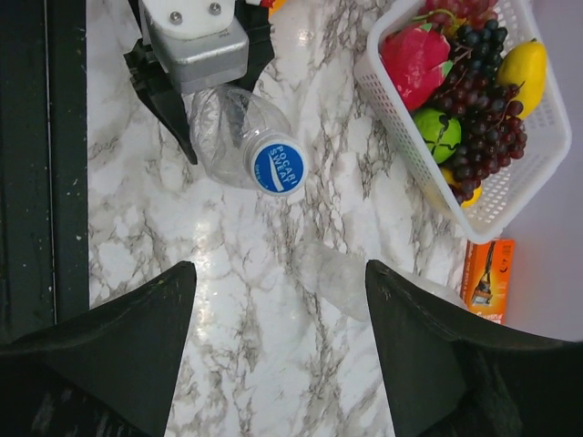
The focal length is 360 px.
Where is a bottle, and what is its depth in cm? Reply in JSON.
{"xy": [246, 147], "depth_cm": 19.5}
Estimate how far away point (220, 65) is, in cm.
18.0
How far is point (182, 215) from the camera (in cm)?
45.4
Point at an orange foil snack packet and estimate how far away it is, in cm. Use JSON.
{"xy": [488, 261], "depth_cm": 65.9}
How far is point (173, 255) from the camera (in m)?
0.456
